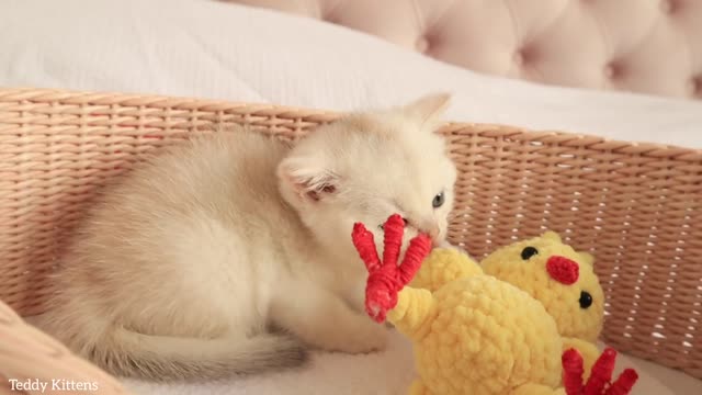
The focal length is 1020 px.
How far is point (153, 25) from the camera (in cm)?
60.2
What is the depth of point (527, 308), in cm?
41.9
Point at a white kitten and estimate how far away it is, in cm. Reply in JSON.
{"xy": [247, 247], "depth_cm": 47.6}
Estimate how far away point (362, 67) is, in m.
0.65
